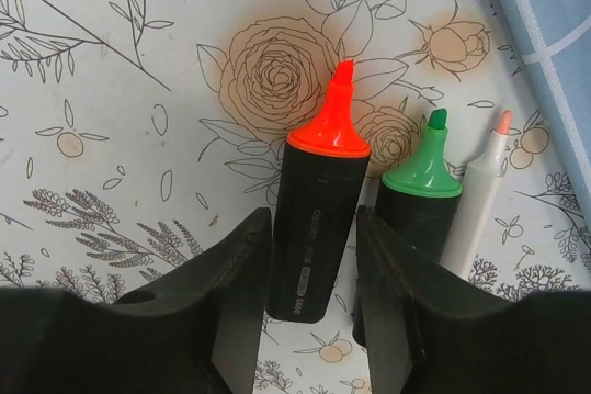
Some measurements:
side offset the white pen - Right by 0.059 metres.
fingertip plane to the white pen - 0.010 metres.
